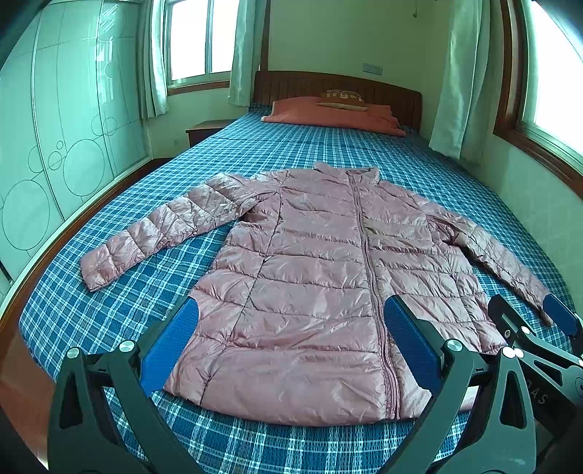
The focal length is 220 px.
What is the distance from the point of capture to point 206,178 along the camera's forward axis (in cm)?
65.8

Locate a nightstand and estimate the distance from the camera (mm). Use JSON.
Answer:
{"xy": [207, 131], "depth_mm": 1663}

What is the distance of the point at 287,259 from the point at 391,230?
0.751ft

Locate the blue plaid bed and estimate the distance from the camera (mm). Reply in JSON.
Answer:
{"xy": [120, 310], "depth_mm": 293}

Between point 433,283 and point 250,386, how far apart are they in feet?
1.072

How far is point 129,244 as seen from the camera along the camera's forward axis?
15.34 inches

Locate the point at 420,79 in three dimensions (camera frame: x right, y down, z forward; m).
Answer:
(1.133, -1.397, 1.382)

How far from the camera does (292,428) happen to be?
189 millimetres

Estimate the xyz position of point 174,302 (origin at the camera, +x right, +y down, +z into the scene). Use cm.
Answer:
(-19.0, 10.3, 32.6)

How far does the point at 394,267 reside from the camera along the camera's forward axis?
14.44 inches

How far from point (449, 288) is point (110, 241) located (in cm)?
68.4

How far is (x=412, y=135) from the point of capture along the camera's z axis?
146.3 cm

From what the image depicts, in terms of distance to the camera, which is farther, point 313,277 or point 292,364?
point 313,277

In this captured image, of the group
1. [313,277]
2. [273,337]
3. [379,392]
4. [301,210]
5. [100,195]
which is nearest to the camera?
[379,392]

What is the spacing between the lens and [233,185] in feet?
1.742

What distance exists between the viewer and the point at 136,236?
41.1 centimetres

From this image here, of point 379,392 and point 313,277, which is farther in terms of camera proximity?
point 313,277

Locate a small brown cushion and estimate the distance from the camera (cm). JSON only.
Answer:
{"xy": [342, 99], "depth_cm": 132.4}

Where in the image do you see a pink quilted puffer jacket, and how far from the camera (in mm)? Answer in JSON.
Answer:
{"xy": [310, 284], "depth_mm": 351}

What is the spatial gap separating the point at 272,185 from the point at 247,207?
117 millimetres

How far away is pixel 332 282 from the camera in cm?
35.2
